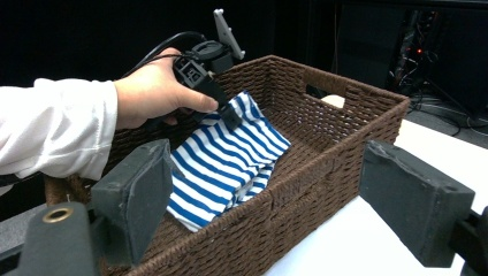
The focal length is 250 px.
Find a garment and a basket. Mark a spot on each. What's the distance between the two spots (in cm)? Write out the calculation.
Garment: pixel (58, 115), depth ≈ 21.4 cm
Basket: pixel (237, 246), depth ≈ 21.0 cm
Offset across the image ≈ 19.0 cm
Depth offset = 21.4 − 21.0 = 0.4 cm
Distance = √(offset across the image² + depth offset²) = √(19.0² + 0.4²) = 19.0 cm
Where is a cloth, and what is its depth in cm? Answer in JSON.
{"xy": [225, 158], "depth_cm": 37.7}
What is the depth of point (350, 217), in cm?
31.4
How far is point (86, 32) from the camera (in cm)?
75.3
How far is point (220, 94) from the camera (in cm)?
32.8
